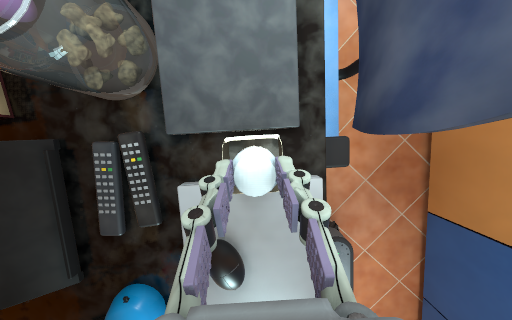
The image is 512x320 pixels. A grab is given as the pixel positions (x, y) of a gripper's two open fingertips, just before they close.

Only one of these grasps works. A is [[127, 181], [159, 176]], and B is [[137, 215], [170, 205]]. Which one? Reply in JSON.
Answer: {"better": "A", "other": "off_balance"}

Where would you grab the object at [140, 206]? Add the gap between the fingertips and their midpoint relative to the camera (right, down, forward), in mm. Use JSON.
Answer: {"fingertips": [[126, 182], [160, 174]], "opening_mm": 72, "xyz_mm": [-225, 37, 363]}

